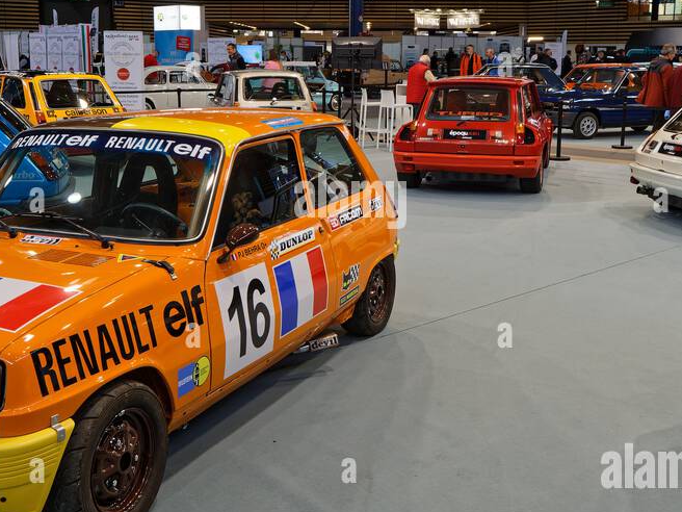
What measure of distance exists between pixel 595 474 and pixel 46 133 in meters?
3.23

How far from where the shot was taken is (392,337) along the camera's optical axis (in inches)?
216

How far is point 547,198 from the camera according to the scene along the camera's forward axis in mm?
10951

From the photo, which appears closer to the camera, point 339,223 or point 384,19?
point 339,223

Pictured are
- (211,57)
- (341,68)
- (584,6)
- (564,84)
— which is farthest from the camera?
(584,6)

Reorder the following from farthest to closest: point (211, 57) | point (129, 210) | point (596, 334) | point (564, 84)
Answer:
point (211, 57) → point (564, 84) → point (596, 334) → point (129, 210)

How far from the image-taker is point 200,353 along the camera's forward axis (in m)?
3.42

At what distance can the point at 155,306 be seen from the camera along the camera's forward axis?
10.4 ft

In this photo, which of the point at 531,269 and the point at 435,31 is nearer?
the point at 531,269

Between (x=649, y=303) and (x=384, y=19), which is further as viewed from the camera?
(x=384, y=19)

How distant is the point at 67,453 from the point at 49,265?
86 cm

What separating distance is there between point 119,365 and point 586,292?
15.3 ft

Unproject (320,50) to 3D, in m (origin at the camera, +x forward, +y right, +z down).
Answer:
(34.16, -0.87, -8.94)

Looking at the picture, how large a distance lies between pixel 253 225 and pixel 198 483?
1203 millimetres

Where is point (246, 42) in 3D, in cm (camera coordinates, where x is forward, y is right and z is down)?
(3841, -458, -1045)

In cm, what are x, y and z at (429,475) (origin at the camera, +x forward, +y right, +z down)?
(367, 42, 102)

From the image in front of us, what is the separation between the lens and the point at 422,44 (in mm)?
32670

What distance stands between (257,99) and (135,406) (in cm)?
1209

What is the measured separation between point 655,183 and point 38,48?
57.3 ft

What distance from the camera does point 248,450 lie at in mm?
3871

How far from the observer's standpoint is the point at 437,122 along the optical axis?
35.8 ft

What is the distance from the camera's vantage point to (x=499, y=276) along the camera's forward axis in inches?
278

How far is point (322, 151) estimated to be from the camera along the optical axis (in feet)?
15.9
